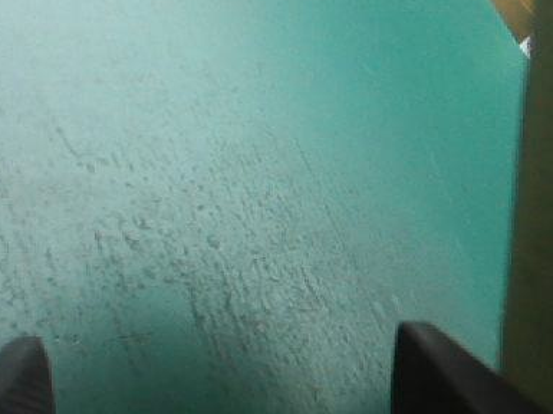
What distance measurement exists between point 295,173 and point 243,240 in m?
0.088

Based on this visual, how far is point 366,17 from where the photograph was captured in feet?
2.333

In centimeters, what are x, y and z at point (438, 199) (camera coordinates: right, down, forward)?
(13.9, -0.7, 62.7)

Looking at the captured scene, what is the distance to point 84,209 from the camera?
1.287 feet

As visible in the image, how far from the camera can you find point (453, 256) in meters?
0.595

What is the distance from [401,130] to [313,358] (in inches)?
10.73

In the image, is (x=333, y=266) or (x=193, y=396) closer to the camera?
(x=193, y=396)

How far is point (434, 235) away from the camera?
1.951 feet

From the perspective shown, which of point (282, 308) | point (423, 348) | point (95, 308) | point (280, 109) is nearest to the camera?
point (423, 348)

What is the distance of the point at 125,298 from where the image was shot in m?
0.381

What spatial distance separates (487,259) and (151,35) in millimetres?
339

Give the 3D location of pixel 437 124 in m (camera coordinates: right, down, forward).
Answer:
(0.152, -0.079, 0.691)

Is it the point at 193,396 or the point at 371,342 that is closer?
the point at 193,396

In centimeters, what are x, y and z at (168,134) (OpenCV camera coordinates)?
(-7.1, -4.8, 46.2)

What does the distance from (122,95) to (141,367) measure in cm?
18.1

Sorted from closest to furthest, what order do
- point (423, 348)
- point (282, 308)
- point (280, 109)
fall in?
point (423, 348) < point (282, 308) < point (280, 109)

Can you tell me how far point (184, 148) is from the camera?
46.4 cm

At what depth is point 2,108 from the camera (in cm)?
39.0

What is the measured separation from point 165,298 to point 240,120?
167 mm

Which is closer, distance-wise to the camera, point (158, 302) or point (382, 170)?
point (158, 302)

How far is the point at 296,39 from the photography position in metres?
0.614

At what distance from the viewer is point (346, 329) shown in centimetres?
47.6

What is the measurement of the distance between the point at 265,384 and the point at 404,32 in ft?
1.504
